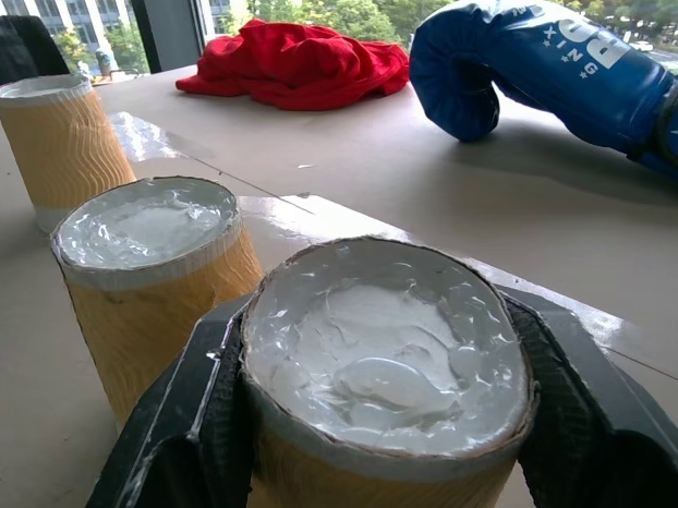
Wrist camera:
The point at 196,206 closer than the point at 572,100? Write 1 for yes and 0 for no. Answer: 1
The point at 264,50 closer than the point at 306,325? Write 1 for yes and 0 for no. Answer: 0
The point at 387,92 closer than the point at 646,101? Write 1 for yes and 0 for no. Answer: 0
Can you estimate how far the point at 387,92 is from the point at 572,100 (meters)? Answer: 0.263 meters
